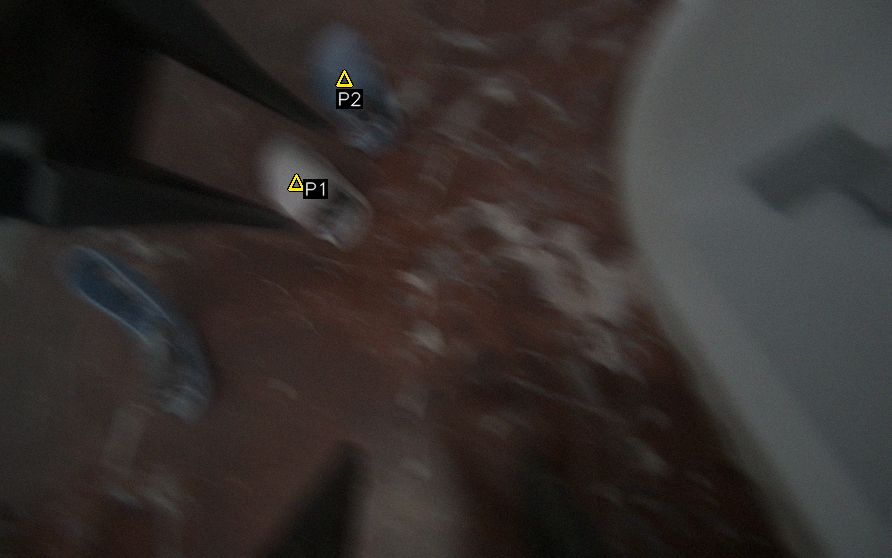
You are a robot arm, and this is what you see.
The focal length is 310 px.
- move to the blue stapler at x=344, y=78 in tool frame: 1.5 inches to the left; 4.0 inches up; 4.1 inches forward
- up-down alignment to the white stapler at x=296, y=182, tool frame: 2.4 inches up
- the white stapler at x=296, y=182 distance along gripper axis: 3.1 inches
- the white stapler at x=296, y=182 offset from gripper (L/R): 2.3 inches to the left
